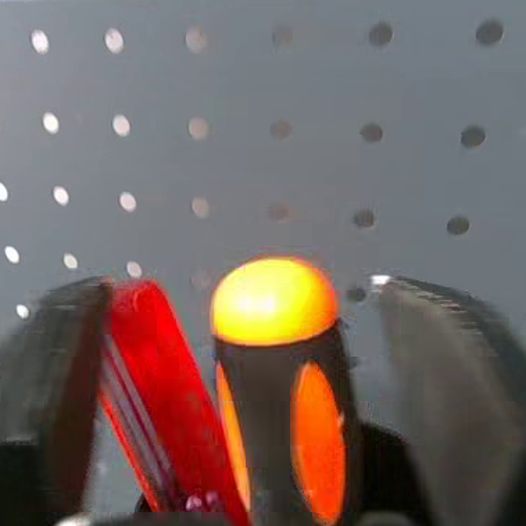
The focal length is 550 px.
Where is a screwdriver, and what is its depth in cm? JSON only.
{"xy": [278, 385], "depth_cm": 9.9}
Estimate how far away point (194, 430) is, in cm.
11.7
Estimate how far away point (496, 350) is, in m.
0.075
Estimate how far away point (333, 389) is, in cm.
9.7
